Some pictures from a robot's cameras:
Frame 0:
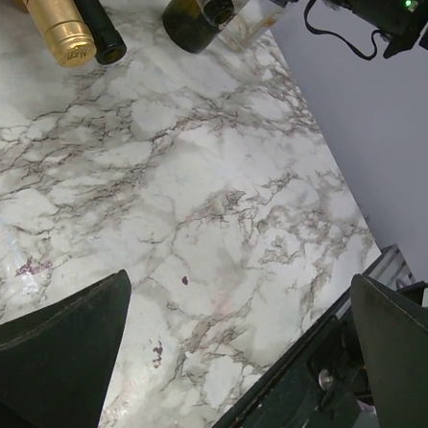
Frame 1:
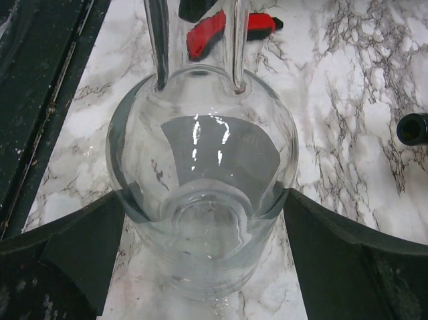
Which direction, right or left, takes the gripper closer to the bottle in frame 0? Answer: left
